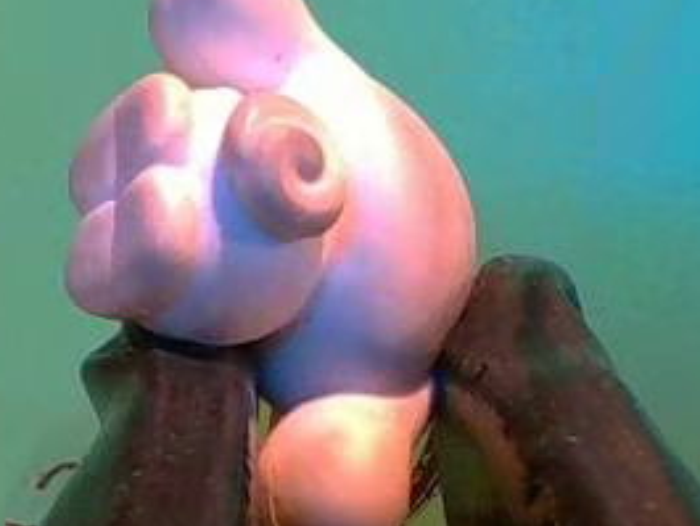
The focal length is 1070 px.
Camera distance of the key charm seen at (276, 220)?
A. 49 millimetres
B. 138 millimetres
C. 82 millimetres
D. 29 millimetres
C

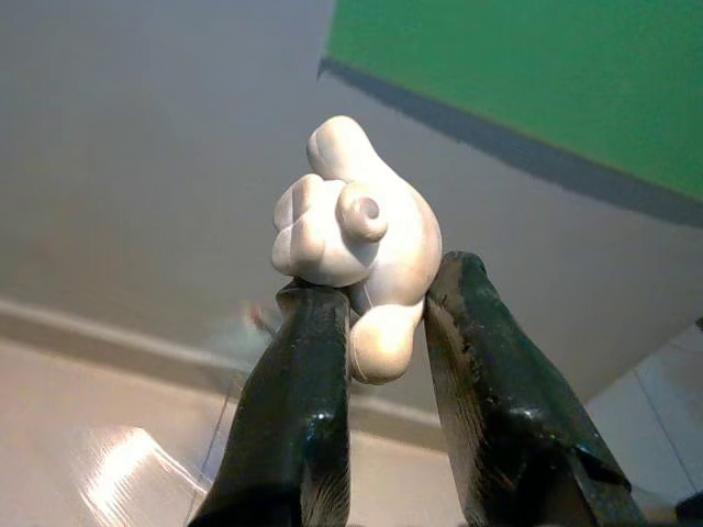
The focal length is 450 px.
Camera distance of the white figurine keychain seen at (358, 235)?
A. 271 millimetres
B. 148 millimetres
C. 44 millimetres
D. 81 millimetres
D

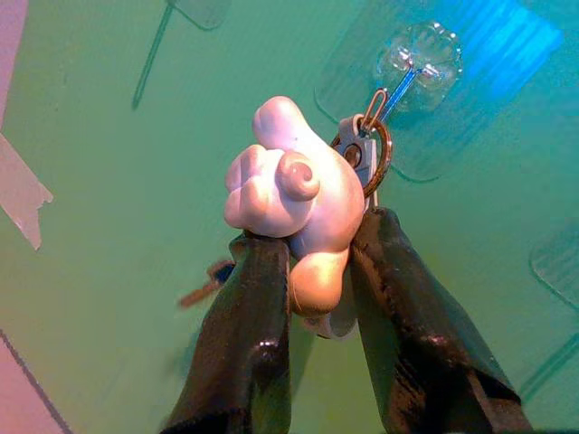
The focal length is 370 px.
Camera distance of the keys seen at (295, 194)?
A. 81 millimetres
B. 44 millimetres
A

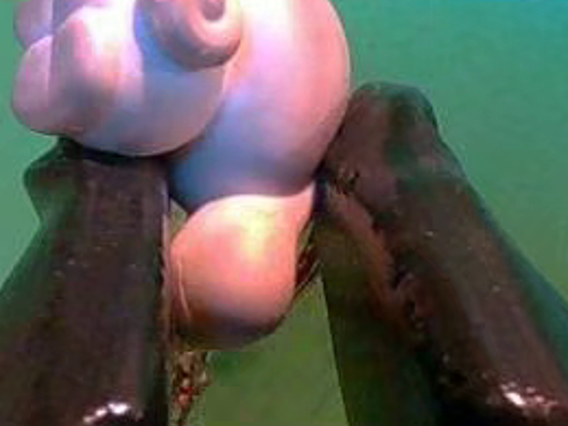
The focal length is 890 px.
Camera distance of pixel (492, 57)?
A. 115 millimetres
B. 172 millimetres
A

